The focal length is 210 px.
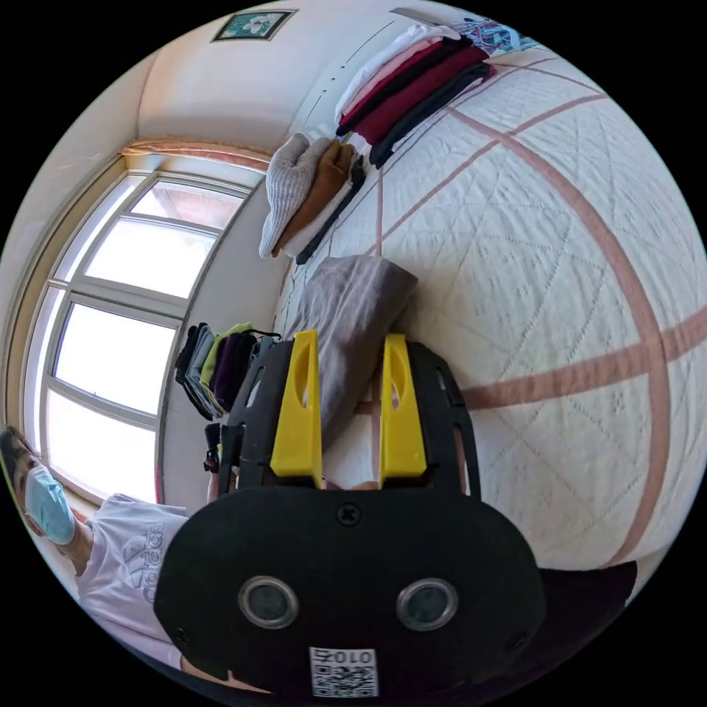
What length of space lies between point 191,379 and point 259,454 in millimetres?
704

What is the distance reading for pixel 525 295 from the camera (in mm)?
71

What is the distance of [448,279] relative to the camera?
11.4 centimetres

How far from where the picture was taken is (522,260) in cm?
7.3

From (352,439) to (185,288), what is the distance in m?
1.615

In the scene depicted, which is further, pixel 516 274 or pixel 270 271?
pixel 270 271

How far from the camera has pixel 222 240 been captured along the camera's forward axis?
1.127 meters

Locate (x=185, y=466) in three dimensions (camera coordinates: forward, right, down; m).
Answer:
(0.812, -0.913, 0.559)

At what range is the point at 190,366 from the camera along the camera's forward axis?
1.853ft

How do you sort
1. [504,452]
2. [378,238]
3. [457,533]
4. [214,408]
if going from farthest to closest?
[214,408] → [378,238] → [504,452] → [457,533]

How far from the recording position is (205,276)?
1057mm

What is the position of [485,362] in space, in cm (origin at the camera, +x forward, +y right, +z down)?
(8.5, 6.1, 0.0)

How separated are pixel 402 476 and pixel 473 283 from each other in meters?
0.102

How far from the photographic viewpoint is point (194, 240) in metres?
1.193

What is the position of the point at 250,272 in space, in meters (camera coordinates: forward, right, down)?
(1.160, -0.662, -0.582)

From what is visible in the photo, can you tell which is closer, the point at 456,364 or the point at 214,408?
the point at 456,364

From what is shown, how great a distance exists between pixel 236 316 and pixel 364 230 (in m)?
1.070

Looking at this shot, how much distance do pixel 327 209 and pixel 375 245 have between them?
328mm

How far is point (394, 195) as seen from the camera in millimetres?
229

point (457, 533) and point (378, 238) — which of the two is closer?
point (457, 533)

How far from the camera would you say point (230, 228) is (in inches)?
45.69

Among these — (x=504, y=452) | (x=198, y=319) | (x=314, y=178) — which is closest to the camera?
(x=504, y=452)
